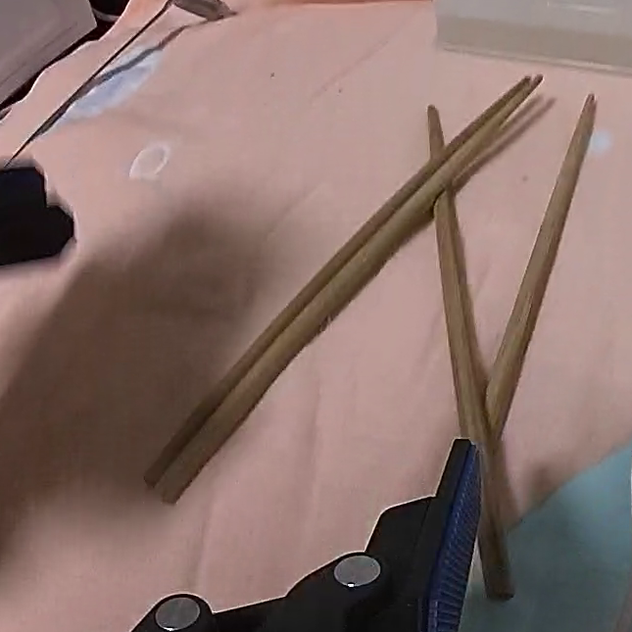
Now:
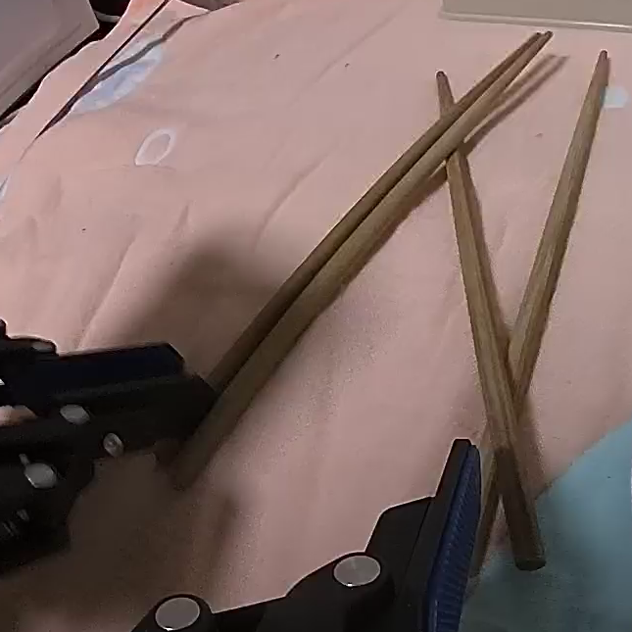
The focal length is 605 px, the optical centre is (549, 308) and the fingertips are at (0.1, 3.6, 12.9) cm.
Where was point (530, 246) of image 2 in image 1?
[511, 289]
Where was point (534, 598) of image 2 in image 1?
[502, 625]
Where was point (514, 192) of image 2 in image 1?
[498, 234]
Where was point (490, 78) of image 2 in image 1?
[481, 121]
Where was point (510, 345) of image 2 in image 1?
[488, 388]
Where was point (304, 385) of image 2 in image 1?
[291, 413]
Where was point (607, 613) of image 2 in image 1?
out of view
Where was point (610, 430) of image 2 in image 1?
[578, 473]
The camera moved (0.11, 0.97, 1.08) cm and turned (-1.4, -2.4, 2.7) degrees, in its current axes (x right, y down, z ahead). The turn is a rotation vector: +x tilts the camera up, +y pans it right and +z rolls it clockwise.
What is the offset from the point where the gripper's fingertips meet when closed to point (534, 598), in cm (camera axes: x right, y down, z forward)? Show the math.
Same point in image 1: (502, 625)
Lens distortion: too large to triangulate
Depth by eye: about 12.7 cm
Right of the camera: about -0.4 cm
Down from the camera: about 6.6 cm
From the fingertips = (right, down, depth) - fingertips = (-0.4, 6.6, 12.7) - (0.1, 3.6, 12.9) = (-0.5, 3.0, -0.2) cm
Between the fingers? no
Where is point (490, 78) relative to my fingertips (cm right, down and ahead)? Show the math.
Same point in image 1: (481, 121)
Lens distortion: too large to triangulate
Depth by eye: about 25.4 cm
Right of the camera: about -2.6 cm
Down from the camera: about -10.2 cm
From the fingertips = (right, down, depth) - fingertips = (-2.6, -10.2, 25.4) - (0.1, 3.6, 12.9) = (-2.7, -13.8, 12.5) cm
Between the fingers? no
